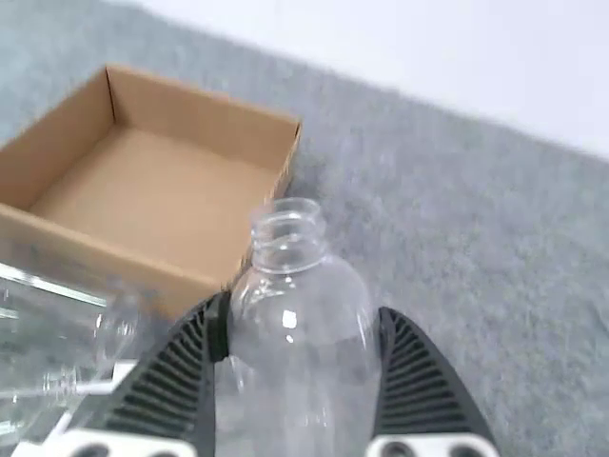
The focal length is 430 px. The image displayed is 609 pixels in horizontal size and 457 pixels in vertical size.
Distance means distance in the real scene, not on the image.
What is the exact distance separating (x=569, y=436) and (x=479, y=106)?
1.030ft

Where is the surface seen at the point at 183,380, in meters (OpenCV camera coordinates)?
(-0.028, 0.033, 0.093)

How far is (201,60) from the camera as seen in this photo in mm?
443

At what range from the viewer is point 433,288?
29.7 cm

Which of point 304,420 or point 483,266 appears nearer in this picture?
point 304,420

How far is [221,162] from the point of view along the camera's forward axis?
344mm

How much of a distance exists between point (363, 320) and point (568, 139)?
412mm

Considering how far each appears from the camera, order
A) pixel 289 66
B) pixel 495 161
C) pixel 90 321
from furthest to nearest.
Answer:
pixel 289 66, pixel 495 161, pixel 90 321

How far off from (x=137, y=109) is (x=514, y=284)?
1.031 feet

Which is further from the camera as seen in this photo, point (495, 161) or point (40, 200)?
point (495, 161)

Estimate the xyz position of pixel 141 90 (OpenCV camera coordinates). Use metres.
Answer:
(-0.131, -0.104, 0.325)

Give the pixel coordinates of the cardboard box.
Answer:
[152,189]

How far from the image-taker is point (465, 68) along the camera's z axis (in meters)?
0.421

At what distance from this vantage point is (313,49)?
0.453 m

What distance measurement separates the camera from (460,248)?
1.067ft

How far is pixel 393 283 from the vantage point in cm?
29.4

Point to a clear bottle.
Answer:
[288, 257]

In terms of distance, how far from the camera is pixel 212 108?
32.2 centimetres

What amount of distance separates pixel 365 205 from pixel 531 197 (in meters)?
0.155
